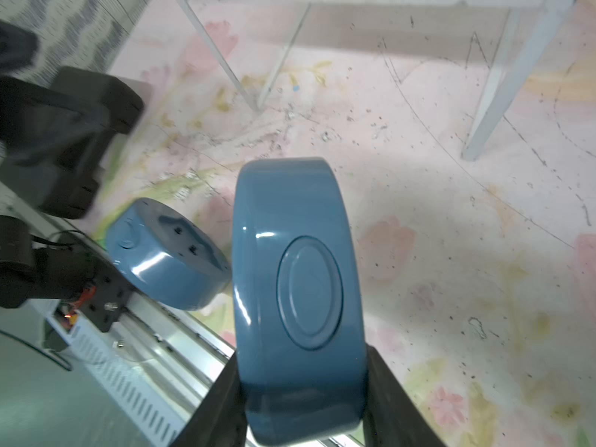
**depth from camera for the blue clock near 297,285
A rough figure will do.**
Looks like 3 inches.

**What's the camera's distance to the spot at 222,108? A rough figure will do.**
16 inches, roughly.

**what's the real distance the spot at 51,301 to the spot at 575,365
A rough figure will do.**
Around 24 inches, point to point.

